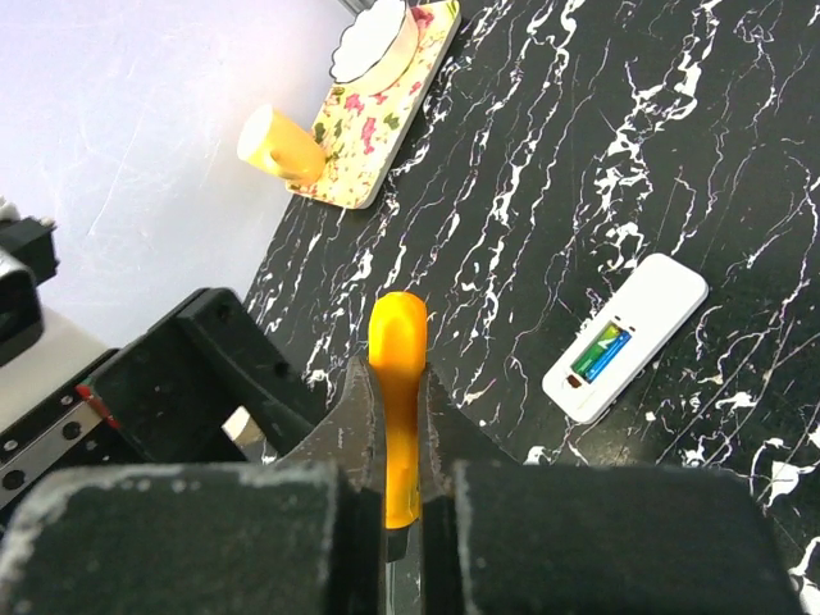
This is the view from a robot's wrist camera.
Prompt: How much is the width of the white remote? Give it in centimetres. Roughly is fine. Leave out the unit.
Response: 5

Prompt: Need the white remote's length. Give it in centimetres. Roughly is fine. Leave out the unit.
Response: 13

Prompt: what is distance between the green-and-blue battery at x=616, y=346 and the white remote at x=661, y=294
Give it in centimetres. Roughly is fine. Leave out the unit.
Response: 5

